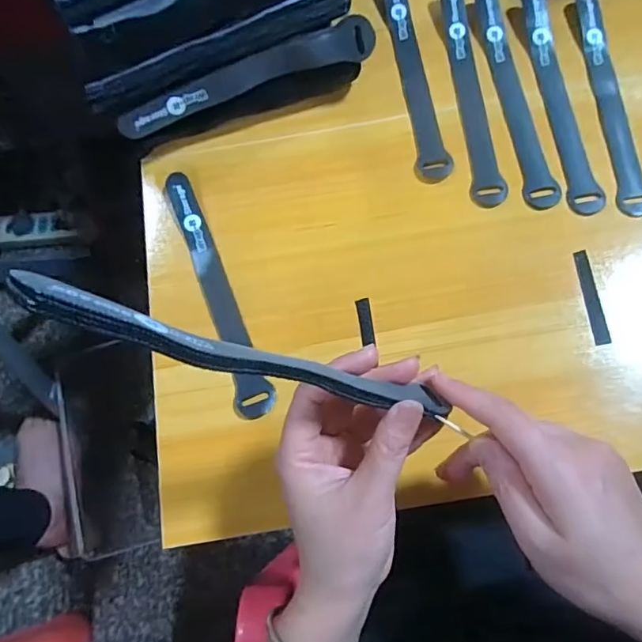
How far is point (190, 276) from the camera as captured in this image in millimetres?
418

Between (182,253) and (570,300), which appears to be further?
(182,253)

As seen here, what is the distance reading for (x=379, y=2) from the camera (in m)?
0.484

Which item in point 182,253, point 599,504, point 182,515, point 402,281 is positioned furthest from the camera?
point 182,253

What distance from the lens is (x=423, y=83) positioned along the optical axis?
0.441m

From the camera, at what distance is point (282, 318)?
382mm

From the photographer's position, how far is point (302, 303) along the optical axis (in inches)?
15.19

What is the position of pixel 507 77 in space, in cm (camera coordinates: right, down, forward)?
(15.8, -20.3, 43.2)

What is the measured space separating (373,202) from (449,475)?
0.734ft

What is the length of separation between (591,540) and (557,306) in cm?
18.9

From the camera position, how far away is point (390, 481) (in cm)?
24.5

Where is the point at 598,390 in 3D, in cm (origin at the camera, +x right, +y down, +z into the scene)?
(19.5, 4.9, 33.8)

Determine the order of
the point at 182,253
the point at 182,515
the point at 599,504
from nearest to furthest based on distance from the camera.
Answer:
the point at 599,504 < the point at 182,515 < the point at 182,253

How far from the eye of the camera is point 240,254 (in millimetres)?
407

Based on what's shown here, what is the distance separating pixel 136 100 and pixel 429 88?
233 mm

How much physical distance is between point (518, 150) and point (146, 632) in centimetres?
87.3

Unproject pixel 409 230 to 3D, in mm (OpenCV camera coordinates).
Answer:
(69, -69, 394)

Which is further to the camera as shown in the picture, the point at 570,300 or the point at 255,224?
the point at 255,224

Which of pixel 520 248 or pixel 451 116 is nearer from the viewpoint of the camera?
pixel 520 248

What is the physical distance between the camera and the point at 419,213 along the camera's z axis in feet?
1.303

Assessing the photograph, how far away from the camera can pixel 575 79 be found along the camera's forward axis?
42.2cm

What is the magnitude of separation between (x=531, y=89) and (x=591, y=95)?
48mm

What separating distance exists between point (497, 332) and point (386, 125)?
7.79 inches
